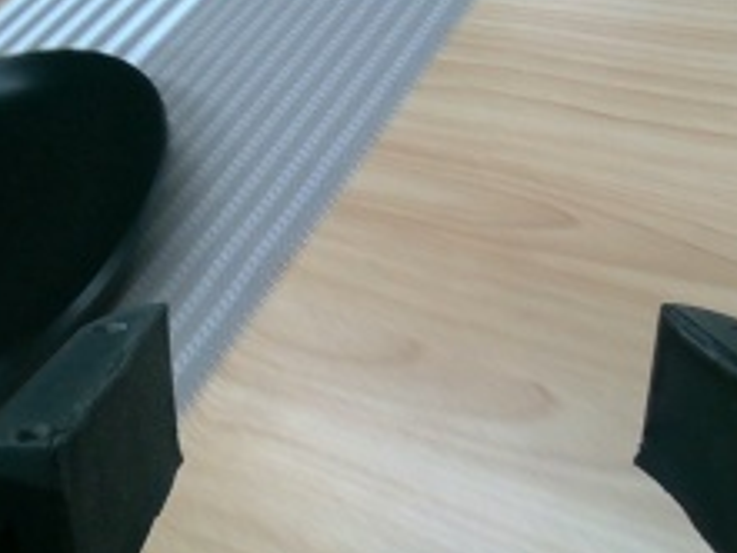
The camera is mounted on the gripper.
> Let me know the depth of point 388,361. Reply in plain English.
Roughly 21.8 centimetres from the viewpoint.
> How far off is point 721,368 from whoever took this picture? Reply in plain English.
Estimated at 8.3 centimetres.
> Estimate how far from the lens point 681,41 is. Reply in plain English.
About 27.1 centimetres.
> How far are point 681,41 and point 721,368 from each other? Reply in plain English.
Looks like 22.5 centimetres.
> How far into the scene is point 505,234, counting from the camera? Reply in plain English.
I'd estimate 23.6 centimetres.
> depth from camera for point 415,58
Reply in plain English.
The camera is 30.7 centimetres from point 415,58.
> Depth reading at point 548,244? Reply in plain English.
That's 23.0 centimetres.
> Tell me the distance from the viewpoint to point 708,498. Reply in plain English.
The depth is 8.6 centimetres.
